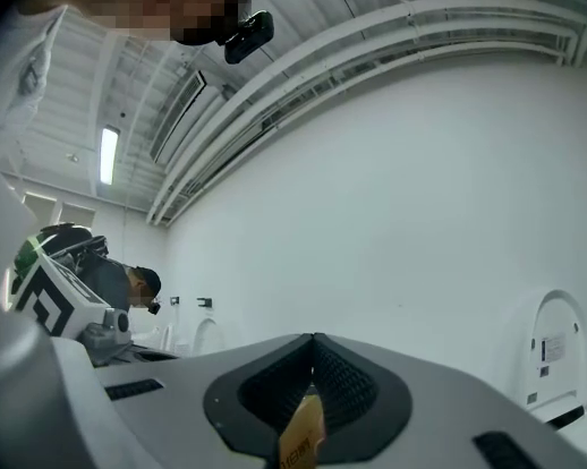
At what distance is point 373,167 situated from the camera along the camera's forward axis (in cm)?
86.1

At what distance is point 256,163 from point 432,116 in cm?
145.3

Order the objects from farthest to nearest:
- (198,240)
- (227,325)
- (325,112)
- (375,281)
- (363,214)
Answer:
(198,240) → (227,325) → (325,112) → (363,214) → (375,281)

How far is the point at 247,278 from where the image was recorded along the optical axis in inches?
51.22

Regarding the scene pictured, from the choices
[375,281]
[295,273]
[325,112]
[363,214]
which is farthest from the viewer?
[325,112]

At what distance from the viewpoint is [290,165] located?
1.289 metres

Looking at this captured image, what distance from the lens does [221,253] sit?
5.388 feet

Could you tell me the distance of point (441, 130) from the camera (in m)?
0.649

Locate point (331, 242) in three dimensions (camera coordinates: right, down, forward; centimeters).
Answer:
(20.6, 4.5, 91.3)

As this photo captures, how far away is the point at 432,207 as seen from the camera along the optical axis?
0.627m

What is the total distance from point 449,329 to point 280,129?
1.902m

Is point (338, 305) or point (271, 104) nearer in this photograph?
point (338, 305)

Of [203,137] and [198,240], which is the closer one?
[203,137]

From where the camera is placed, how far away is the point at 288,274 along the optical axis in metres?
1.052

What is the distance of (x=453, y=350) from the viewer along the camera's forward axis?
41.4cm

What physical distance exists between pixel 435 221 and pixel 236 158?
1.810 m

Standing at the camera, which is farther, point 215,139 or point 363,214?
point 215,139

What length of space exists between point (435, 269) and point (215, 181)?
2.416 m

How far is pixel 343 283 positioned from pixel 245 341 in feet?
3.094

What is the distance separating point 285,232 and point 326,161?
1.801 feet

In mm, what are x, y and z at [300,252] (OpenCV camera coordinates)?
(43, 106, 1030)

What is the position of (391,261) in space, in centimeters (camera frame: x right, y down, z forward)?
(44.6, 11.7, 69.4)

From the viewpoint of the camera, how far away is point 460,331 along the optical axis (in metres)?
0.424
